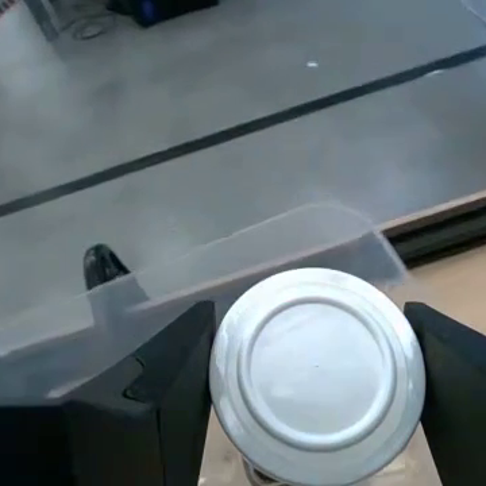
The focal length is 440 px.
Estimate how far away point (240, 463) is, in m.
0.207
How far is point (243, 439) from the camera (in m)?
0.085
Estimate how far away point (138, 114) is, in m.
1.918
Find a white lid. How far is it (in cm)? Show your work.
Pixel: (317, 369)
Opposite edges: (211, 376), (423, 376)
Span in the image = 423 − 211 = 212 px
True span ≈ 4.3 cm
Distance from the camera = focal length × true span / span in the image = 440 × 4.3 / 212 = 8.9 cm
